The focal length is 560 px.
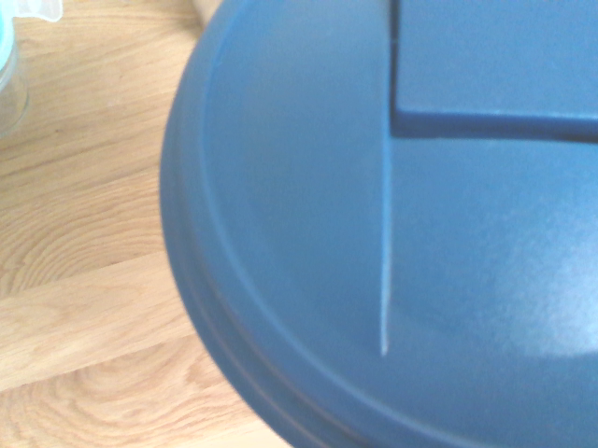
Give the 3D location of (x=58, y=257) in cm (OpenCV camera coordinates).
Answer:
(-13.3, 2.1, 31.5)

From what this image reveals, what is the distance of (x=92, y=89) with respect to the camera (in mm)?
348

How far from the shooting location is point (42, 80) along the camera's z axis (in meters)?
0.349

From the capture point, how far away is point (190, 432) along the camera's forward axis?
0.939 ft

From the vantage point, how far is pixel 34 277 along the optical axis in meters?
0.311

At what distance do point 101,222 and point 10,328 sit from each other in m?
0.072

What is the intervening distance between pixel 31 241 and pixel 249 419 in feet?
0.509

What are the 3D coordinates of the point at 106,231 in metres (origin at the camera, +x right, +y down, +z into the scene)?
(-0.109, 0.007, 0.320)

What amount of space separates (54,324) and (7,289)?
3.4cm

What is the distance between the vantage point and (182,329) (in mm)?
303

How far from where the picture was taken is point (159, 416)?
0.947 feet

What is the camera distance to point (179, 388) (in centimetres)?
29.3

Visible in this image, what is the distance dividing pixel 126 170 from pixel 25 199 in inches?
2.28

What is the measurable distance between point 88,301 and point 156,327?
4.0 cm

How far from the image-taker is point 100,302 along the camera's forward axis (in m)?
0.307

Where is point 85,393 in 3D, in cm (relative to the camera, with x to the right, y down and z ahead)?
(-11.0, 8.9, 29.2)

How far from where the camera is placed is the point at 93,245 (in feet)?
1.042

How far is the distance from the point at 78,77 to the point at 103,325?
0.155m
